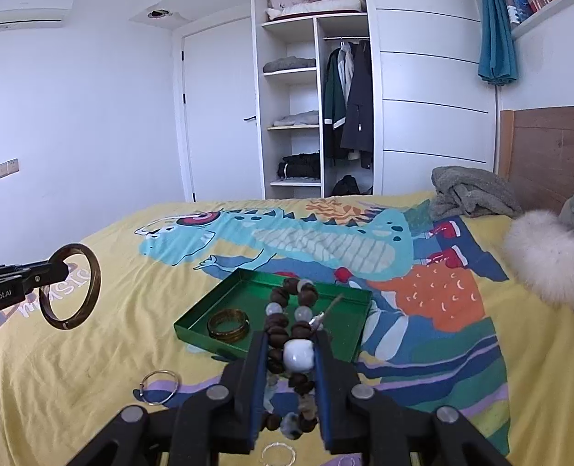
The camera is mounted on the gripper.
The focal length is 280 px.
Could you work out the distance between pixel 424,96 and the yellow bedspread at pixel 87,359?
[A] 24.7 inches
[B] 41.4 inches
[C] 69.1 inches
[D] 115.6 inches
C
How far from the camera would you say the yellow bedspread at pixel 87,359 is?
[A] 15.1 inches
[B] 4.5 inches
[C] 10.1 inches
[D] 6.7 inches
A
Say the depth of pixel 426,61.
[A] 47.9 inches
[B] 21.2 inches
[C] 14.1 inches
[D] 31.9 inches
A
Find the depth of pixel 365,326.
[A] 25.4 inches
[B] 17.0 inches
B
Checking: how far is pixel 363,324 from my camera right now?
[A] 5.6 inches
[B] 9.6 inches
[C] 3.2 inches
[D] 16.5 inches
D
Less than 40 inches from the camera: is that where pixel 424,96 is?
[A] No
[B] Yes
A
What depth would a depth sensor at the camera report for pixel 175,382?
[A] 32.1 inches
[B] 9.4 inches
[C] 14.2 inches
[D] 21.3 inches
C
